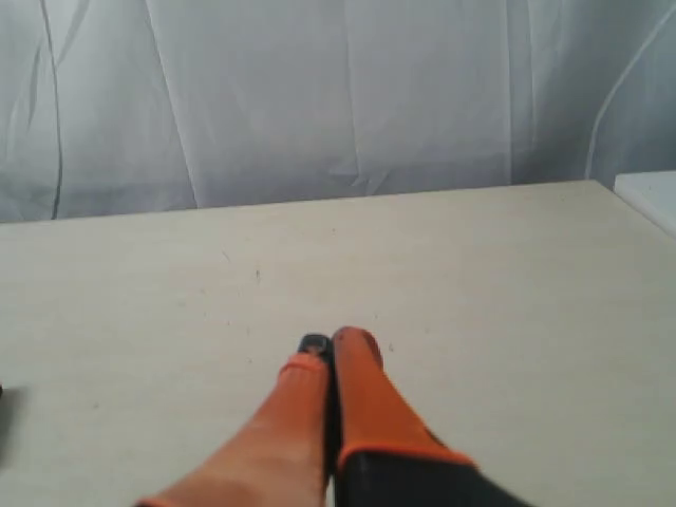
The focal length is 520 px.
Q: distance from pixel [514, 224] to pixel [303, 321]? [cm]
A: 27.2cm.
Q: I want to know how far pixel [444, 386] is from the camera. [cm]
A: 38.1cm.
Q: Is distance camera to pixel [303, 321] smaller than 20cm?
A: No.
